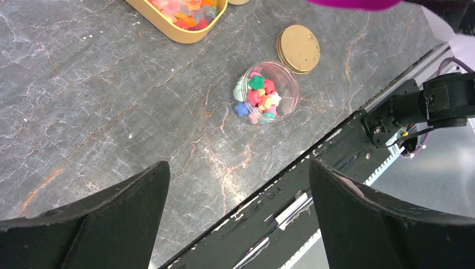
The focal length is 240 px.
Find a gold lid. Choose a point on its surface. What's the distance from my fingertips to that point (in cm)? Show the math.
Where the fingertips would meet: pixel (238, 165), depth ≈ 14.9 cm
Gold lid: pixel (297, 42), depth ≈ 41.1 cm
Forward = object depth - fingertip depth = 41.1 - 14.9 = 26.2 cm
Right of the fingertips ≈ 9.8 cm
Down from the fingertips ≈ -17.7 cm
Straight-line distance = √(forward² + right² + down²) = √(26.2² + 9.8² + (-17.7)²) = 33.1 cm
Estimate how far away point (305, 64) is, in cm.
41.4
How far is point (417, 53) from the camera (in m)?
0.569
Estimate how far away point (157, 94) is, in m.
0.321
